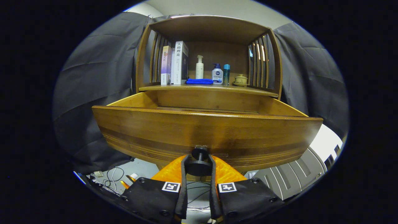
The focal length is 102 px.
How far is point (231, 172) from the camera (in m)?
0.091
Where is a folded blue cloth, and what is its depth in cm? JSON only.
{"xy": [199, 81], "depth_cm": 48.1}
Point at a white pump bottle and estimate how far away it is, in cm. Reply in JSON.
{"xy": [200, 67], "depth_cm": 50.3}
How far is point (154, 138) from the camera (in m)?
0.155
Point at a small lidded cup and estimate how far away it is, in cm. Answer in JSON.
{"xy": [241, 80], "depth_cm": 51.8}
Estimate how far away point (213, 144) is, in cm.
15.0
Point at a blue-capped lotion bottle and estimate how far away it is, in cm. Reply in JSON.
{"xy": [217, 74], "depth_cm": 50.6}
